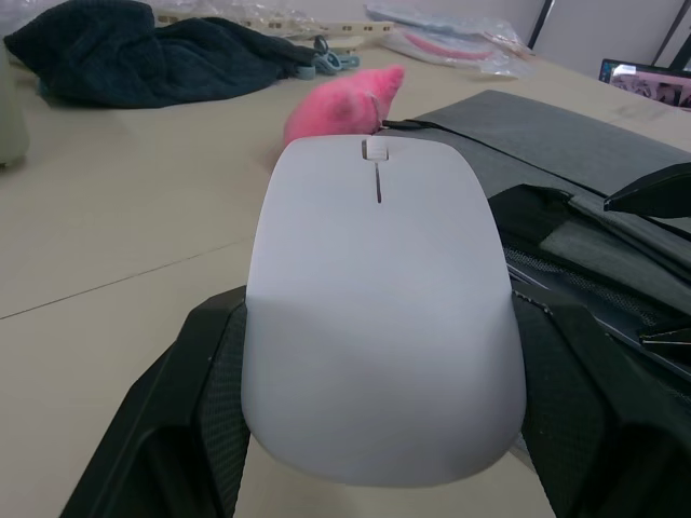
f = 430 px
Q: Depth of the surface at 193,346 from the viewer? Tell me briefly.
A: Around 6.7cm.
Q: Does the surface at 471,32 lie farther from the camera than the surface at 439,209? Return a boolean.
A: true
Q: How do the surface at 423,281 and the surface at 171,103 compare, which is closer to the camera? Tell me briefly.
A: The surface at 423,281, by the look of it.
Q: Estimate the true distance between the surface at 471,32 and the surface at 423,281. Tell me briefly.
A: Close to 78.3cm.
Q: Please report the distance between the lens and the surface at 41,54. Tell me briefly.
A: 34.5cm, roughly.
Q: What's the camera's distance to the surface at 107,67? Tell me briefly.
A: 35.6cm.
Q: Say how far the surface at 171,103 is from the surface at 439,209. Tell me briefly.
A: The distance is about 36.2cm.
